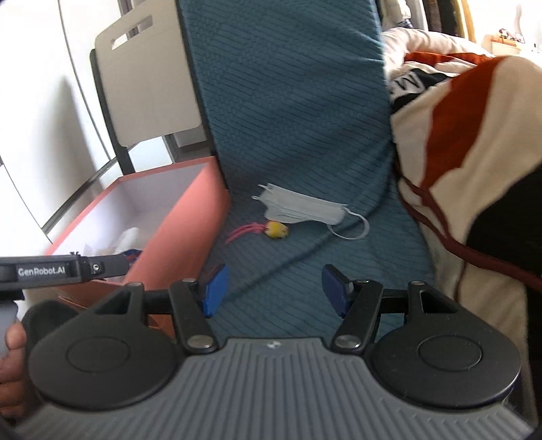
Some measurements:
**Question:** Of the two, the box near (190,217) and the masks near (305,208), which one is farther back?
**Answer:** the masks

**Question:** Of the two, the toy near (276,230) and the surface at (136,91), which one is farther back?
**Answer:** the surface at (136,91)

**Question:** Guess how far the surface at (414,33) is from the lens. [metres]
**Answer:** 0.443 m

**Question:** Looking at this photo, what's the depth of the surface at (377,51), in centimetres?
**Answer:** 34.9 cm

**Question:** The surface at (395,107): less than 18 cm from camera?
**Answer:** nope

